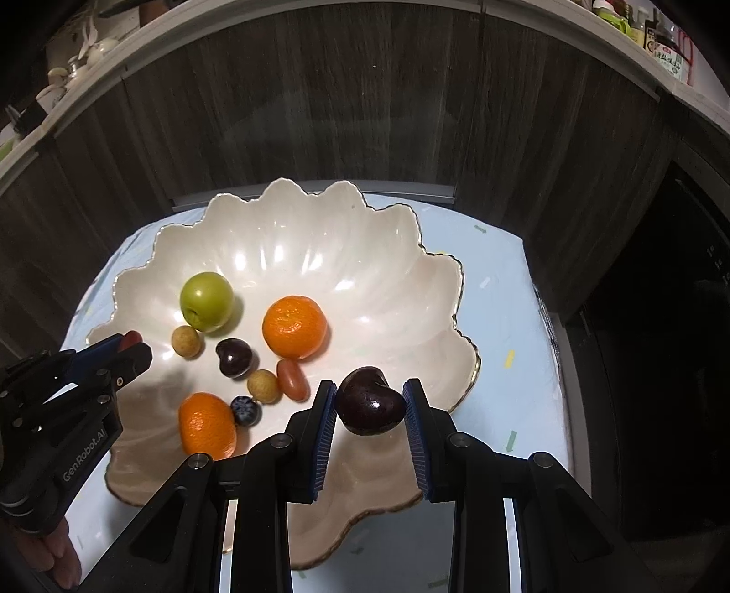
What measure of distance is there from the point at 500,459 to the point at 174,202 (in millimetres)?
680

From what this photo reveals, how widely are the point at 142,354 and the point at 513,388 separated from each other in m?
0.257

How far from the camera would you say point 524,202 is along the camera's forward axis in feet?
1.409

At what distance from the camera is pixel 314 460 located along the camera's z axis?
0.075 m

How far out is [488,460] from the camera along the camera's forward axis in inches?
2.62

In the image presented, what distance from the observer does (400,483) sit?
11.3 cm

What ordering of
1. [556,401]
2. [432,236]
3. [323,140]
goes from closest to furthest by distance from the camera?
1. [556,401]
2. [432,236]
3. [323,140]

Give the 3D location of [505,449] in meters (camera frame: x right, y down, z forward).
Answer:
(0.094, 0.092, 0.161)

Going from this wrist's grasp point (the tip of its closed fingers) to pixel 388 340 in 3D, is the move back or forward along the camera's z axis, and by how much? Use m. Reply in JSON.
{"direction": "forward", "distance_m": 0.072}

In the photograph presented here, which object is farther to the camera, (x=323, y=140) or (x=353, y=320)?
(x=323, y=140)

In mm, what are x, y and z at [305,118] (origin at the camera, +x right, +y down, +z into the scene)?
(-97, -299, 346)

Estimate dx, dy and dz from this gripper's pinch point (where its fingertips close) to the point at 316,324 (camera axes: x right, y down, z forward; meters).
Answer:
(-0.036, -0.030, 0.058)

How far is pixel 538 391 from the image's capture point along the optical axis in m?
0.179

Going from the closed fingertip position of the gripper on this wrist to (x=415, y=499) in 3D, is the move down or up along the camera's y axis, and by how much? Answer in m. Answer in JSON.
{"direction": "down", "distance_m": 0.040}

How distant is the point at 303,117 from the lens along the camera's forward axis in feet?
1.126

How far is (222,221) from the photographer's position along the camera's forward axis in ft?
0.757

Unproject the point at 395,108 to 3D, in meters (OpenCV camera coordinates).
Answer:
(0.038, -0.299, 0.328)

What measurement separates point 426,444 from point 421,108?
421 millimetres

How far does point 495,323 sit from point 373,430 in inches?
6.11

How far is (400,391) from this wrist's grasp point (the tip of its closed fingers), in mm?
48

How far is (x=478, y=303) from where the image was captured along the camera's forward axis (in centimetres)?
22.8

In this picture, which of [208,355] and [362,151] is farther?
[362,151]

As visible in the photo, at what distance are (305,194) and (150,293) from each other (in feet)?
0.562

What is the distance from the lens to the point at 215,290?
19.2cm

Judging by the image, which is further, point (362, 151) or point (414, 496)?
point (362, 151)

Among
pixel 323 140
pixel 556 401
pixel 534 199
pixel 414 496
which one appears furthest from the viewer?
pixel 534 199

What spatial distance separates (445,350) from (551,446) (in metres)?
0.115
